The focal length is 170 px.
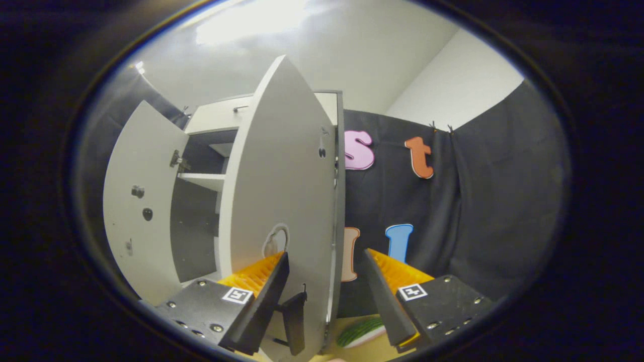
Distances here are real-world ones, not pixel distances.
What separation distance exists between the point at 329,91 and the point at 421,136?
68.9cm

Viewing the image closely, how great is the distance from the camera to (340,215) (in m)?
0.32

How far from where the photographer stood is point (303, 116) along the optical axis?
0.717ft

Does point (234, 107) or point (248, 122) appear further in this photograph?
point (234, 107)

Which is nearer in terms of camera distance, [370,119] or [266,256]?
[266,256]

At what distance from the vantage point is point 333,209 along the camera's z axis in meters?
0.33

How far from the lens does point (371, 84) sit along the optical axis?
1431 mm

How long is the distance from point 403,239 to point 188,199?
92.4cm

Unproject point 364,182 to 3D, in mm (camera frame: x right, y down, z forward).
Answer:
(187, -13, 705)

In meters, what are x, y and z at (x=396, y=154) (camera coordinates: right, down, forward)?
(0.380, -0.179, 0.753)

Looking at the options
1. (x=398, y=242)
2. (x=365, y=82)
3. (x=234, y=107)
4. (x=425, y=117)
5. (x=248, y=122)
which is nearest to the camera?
(x=248, y=122)

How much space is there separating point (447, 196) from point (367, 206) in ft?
1.66

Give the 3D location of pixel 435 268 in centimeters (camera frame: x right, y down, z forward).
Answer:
(65.0, 54.4, 63.6)

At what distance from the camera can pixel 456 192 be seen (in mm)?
715

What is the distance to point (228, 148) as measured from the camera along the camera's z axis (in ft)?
1.74

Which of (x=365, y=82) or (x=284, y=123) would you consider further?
(x=365, y=82)

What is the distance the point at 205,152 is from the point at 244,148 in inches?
21.38

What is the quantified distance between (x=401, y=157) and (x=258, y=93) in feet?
2.57

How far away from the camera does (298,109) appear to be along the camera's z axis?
202mm

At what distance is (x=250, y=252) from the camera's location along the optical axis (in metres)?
0.11

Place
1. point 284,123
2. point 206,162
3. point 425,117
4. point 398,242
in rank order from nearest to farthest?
point 284,123 → point 206,162 → point 398,242 → point 425,117

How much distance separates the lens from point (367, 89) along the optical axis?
1.54 m

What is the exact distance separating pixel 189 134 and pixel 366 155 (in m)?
0.74
